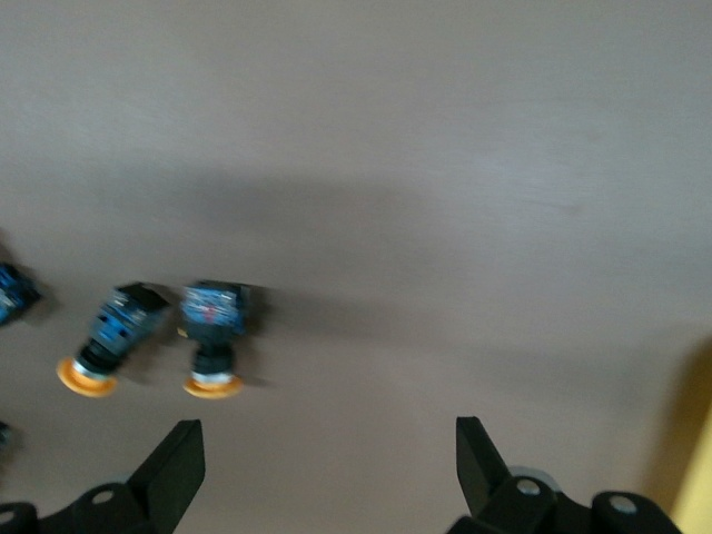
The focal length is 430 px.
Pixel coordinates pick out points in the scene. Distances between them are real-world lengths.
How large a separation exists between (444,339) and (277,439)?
151 mm

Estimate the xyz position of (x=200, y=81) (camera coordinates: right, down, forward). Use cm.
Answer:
(-10.7, -12.7, 29.0)

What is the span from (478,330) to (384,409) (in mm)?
91

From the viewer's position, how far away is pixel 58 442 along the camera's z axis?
355 millimetres

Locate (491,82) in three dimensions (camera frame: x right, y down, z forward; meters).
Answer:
(0.084, -0.117, 0.270)

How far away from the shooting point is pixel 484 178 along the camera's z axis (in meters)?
0.281

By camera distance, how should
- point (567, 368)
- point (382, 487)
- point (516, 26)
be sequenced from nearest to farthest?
point (516, 26) → point (567, 368) → point (382, 487)

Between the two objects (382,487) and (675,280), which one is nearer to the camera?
(675,280)

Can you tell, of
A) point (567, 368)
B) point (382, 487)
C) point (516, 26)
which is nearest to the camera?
point (516, 26)

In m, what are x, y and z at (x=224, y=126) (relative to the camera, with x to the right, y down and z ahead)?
(-0.092, -0.098, 0.294)

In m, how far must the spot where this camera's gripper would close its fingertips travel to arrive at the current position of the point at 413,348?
0.152

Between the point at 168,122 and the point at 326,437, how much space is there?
0.256 m

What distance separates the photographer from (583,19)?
0.258 metres

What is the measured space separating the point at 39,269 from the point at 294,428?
0.232m

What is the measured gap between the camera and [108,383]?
1.024 feet

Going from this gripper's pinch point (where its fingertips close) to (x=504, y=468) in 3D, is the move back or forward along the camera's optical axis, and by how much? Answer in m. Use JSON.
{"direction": "back", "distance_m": 0.048}

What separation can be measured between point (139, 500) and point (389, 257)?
0.214 metres

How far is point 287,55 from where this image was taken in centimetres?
28.1

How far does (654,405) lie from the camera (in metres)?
0.295

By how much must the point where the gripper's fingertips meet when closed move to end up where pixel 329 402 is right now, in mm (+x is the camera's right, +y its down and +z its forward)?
(-11, 40, 158)

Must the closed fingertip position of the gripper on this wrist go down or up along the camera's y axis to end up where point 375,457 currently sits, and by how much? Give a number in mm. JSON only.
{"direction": "down", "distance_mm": 84}

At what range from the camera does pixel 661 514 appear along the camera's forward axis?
0.094m

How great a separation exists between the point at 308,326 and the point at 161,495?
0.198m

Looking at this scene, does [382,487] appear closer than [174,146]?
No

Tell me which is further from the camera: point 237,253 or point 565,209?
point 237,253

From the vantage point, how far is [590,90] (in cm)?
26.5

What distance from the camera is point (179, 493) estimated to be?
129 mm
